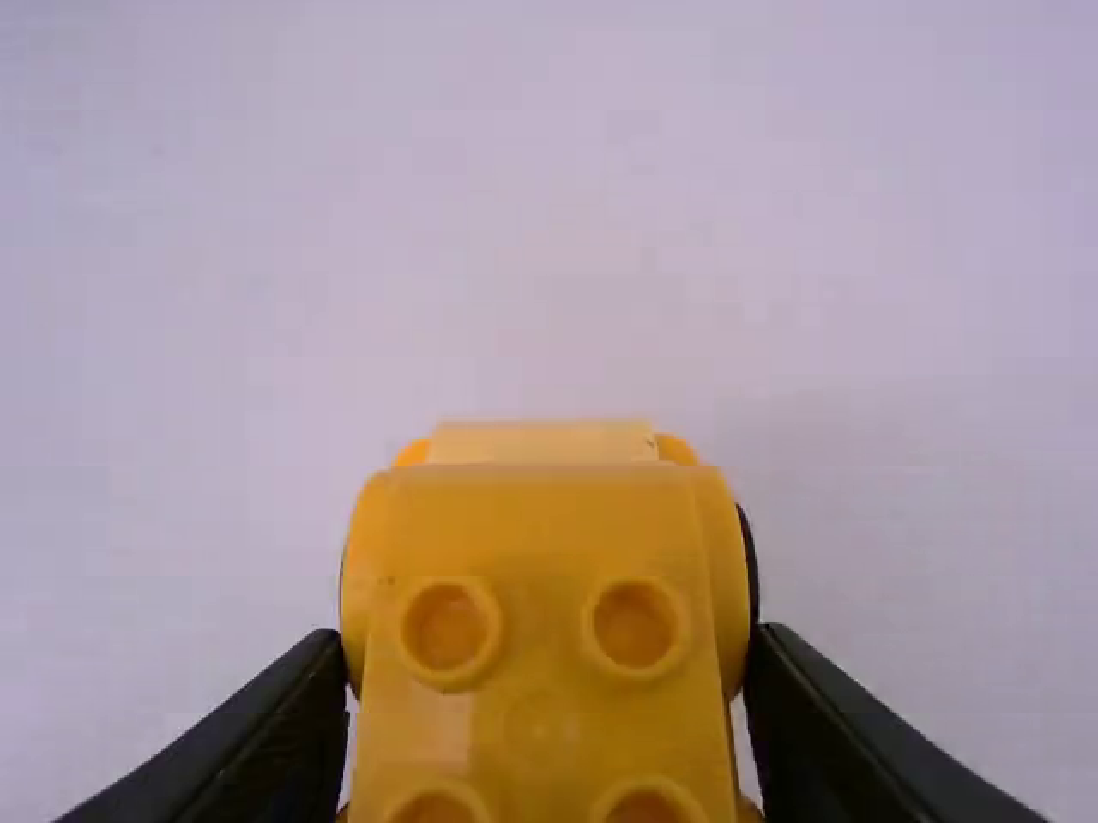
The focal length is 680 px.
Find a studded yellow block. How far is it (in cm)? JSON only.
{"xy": [539, 643], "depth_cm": 7.0}
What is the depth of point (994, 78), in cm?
21.1
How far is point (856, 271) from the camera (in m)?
0.198
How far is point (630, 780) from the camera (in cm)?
6.5
